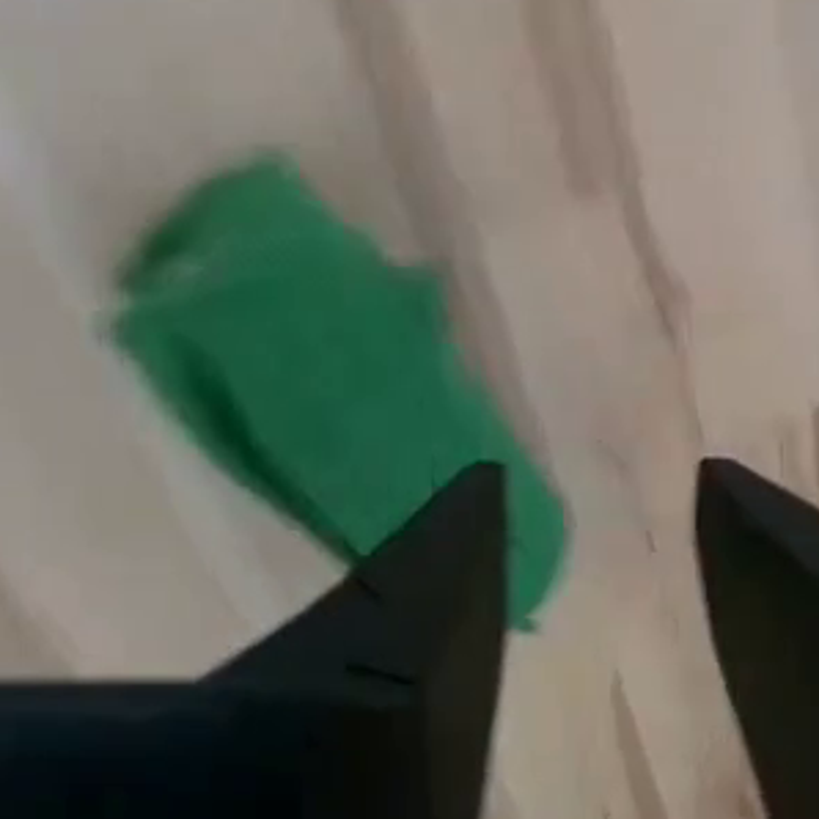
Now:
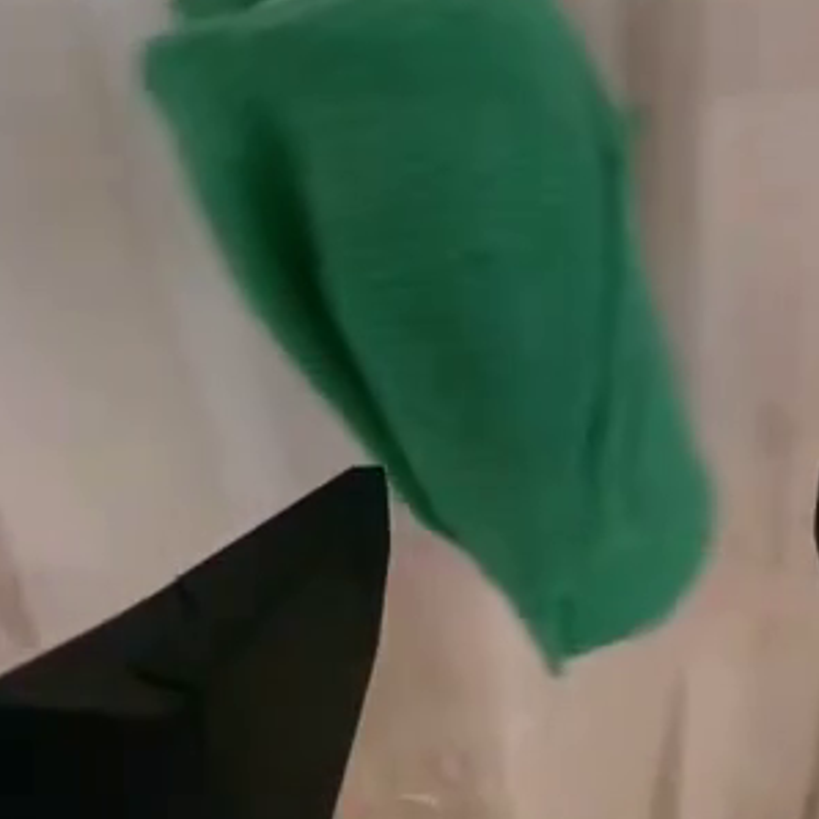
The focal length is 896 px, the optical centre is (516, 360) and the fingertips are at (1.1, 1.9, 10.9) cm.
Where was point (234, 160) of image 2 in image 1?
[175, 368]
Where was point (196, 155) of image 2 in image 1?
[154, 372]
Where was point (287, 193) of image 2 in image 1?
[215, 381]
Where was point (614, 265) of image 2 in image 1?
[438, 383]
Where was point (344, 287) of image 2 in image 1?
[264, 431]
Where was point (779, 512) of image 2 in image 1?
[640, 511]
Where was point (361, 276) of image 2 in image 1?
[273, 421]
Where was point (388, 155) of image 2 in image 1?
[271, 346]
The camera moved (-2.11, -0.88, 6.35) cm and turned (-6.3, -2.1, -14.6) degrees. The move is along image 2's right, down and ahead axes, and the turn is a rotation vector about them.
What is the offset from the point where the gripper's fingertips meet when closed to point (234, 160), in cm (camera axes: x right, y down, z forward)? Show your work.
Same point in image 1: (175, 368)
Lens distortion: small
Without the rotation = (175, 368) rotated by (6.3, 2.1, 14.6) degrees = (230, 189)
Disparity in y = 189 − 160 = 29 px
Pixels from centre = 189 − 360 = -171 px
Depth = (focal length × move down − pixels from centre × move ahead) ÷ disparity = (896 × (-0.88) − (-171) × 6.35) ÷ 29 = (-788.48 − (-1085.85)) ÷ 29 = 297.37 ÷ 29 = 10.3 cm
Right of the camera = (x − centre x) × depth ÷ focal length = (234 − 516) × 10.3 ÷ 896 = -3.2 cm
Down from the camera = (y − centre y) × depth ÷ focal length = (160 − 360) × 10.3 ÷ 896 = -2.3 cm
Offset = (right, down, depth) − fingertips = (-3.2, -2.3, 10.3) − (1.1, 1.9, 10.9) = (-4.3, -4.2, -0.6) cm
Is that point where the fingertips would close? no
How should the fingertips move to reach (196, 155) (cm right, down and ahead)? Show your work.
Same point in image 1: (154, 372)
Lens distortion: small
Without the rotation = (154, 372) rotated by (6.3, 2.1, 14.6) degrees = (209, 187)
Disparity in y = 187 − 155 = 32 px
Pixels from centre = 187 − 360 = -173 px
Depth = (focal length × move down − pixels from centre × move ahead) ÷ disparity = (896 × (-0.88) − (-173) × 6.35) ÷ 32 = (-788.48 − (-1098.55)) ÷ 32 = 310.07 ÷ 32 = 9.7 cm
Right of the camera = (x − centre x) × depth ÷ focal length = (196 − 516) × 9.7 ÷ 896 = -3.5 cm
Down from the camera = (y − centre y) × depth ÷ focal length = (155 − 360) × 9.7 ÷ 896 = -2.2 cm
Offset = (right, down, depth) − fingertips = (-3.5, -2.2, 9.7) − (1.1, 1.9, 10.9) = (-4.6, -4.1, -1.2) cm
Is that point where the fingertips would close? no
